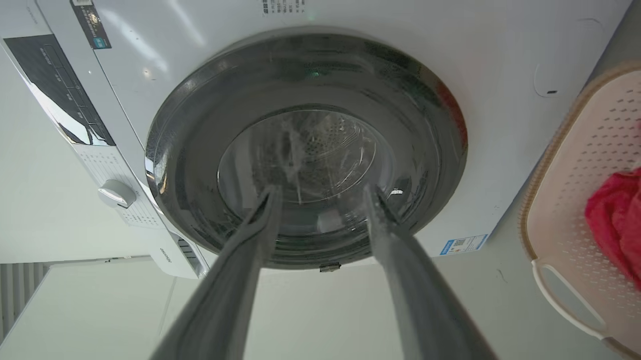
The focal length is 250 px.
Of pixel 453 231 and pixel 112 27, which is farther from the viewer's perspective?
pixel 453 231

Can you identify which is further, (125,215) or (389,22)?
(125,215)

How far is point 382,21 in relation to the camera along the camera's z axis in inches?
11.20

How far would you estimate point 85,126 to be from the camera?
36.7cm

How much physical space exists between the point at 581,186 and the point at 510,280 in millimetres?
376

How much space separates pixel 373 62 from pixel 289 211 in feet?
1.165

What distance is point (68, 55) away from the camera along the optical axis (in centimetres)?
29.7

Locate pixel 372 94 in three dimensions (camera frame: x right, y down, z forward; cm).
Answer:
(6.4, -10.1, 30.0)

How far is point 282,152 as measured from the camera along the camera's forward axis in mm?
441

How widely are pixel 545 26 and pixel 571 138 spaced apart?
156 mm

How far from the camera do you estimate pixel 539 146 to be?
46.5 cm

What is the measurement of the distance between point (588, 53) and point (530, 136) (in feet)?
0.488

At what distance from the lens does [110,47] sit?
287 mm

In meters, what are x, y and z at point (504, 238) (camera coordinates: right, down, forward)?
(0.482, 0.157, 0.636)

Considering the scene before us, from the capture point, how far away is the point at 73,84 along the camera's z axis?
12.81 inches

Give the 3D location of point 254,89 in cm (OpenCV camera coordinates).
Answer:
(-7.2, -10.0, 27.7)

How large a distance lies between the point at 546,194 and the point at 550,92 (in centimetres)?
16.7

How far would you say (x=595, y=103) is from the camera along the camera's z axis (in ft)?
0.933

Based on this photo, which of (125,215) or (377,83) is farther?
(125,215)

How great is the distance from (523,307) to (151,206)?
86.3 centimetres

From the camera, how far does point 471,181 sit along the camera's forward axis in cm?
50.4
